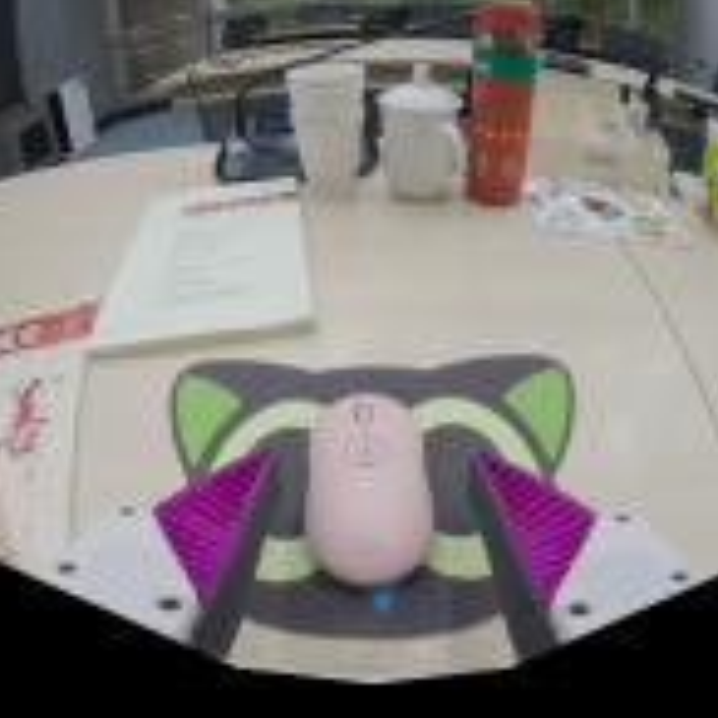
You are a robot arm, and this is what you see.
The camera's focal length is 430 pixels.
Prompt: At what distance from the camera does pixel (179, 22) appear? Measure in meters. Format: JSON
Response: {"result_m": 3.44}

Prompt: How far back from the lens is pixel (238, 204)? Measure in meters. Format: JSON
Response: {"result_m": 0.43}

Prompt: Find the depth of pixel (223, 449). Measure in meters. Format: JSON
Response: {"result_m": 0.24}

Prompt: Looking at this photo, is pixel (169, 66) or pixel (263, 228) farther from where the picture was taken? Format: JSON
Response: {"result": "pixel (169, 66)"}

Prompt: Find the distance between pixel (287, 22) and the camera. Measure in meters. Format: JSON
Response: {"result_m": 3.65}

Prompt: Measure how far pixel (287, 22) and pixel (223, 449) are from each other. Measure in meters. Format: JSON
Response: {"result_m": 5.12}

